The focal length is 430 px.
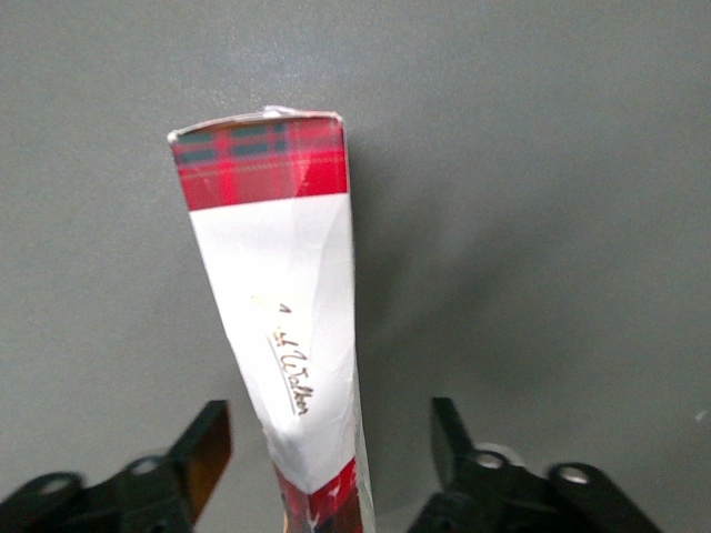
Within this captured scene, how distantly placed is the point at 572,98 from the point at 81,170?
0.750 ft

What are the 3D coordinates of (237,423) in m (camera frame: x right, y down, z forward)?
(-0.066, 0.082, 0.232)

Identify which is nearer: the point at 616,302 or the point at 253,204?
the point at 253,204

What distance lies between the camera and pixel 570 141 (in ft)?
0.656

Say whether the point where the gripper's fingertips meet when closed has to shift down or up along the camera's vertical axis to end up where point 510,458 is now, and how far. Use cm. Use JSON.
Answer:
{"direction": "down", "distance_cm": 5.2}

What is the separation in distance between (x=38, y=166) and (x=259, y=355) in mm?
166

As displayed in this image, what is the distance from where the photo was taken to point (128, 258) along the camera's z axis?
209 mm

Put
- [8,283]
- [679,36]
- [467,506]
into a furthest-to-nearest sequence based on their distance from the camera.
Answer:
[8,283]
[679,36]
[467,506]

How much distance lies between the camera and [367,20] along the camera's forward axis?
0.609ft

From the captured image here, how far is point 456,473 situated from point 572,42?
186 mm

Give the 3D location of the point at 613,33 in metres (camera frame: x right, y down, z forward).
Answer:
(0.113, -0.105, 0.189)

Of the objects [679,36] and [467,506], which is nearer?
[467,506]

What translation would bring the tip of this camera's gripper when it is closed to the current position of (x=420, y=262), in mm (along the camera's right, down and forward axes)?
(43, -57, 49)

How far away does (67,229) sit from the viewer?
20.5 cm

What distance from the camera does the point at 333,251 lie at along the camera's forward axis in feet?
0.351

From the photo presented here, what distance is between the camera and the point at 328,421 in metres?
0.117

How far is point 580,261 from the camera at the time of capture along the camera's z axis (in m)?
0.214

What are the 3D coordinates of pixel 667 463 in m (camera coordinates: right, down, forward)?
(0.176, 0.109, 0.244)

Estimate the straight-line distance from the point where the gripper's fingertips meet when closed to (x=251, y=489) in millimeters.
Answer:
117

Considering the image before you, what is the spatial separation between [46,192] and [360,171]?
148 millimetres

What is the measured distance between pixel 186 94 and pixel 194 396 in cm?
15.0

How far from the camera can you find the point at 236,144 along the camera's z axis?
0.322ft

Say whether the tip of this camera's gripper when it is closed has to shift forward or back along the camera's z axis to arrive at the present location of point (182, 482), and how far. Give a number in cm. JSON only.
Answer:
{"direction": "back", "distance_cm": 4.9}

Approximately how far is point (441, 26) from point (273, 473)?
0.793ft

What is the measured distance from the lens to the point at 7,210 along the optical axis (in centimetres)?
20.3

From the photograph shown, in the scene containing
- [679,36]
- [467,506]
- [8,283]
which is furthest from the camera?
[8,283]

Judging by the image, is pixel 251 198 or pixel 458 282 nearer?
pixel 251 198
